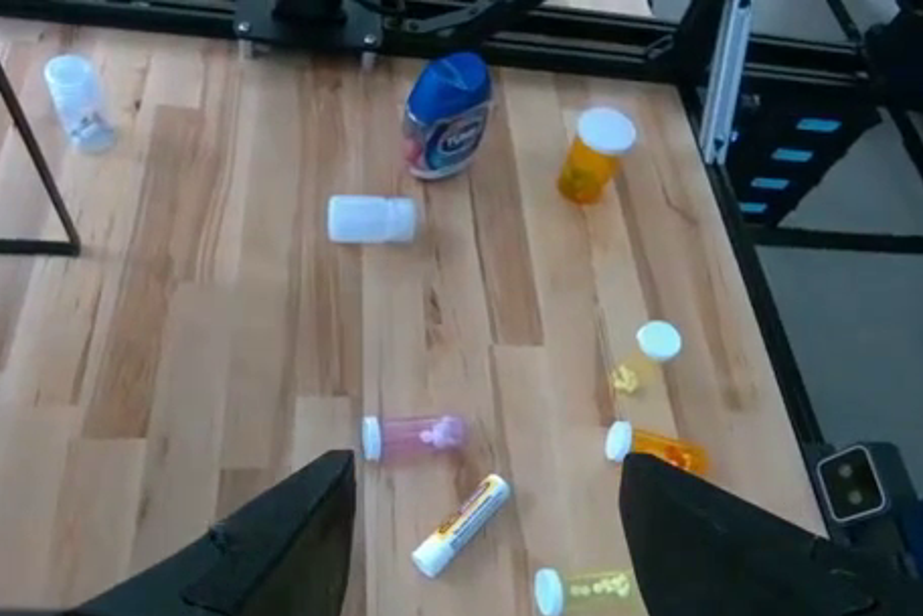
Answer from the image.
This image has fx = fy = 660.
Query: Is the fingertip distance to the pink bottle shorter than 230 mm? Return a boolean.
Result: false
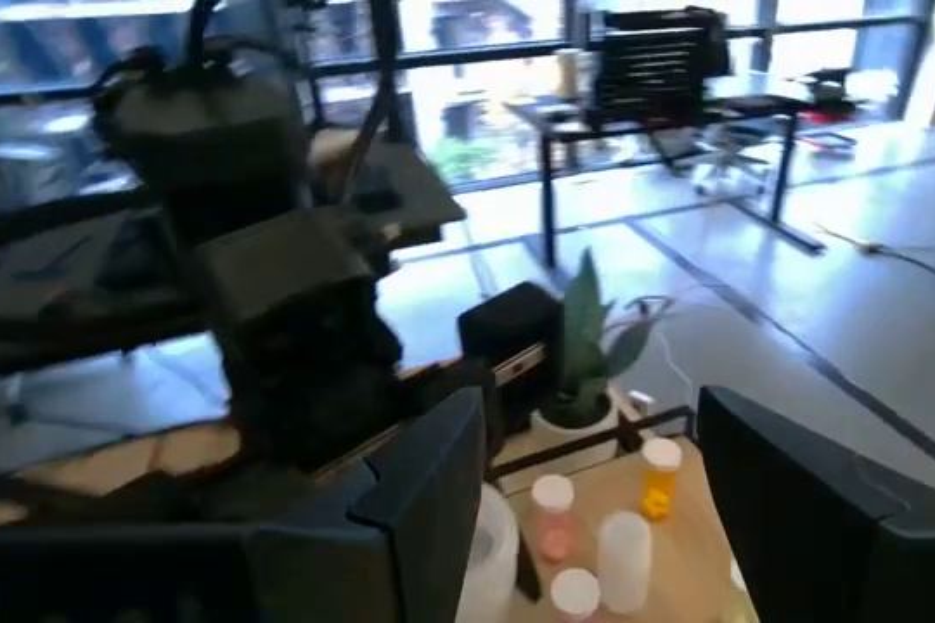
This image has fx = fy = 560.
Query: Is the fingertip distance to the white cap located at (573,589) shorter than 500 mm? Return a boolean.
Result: true
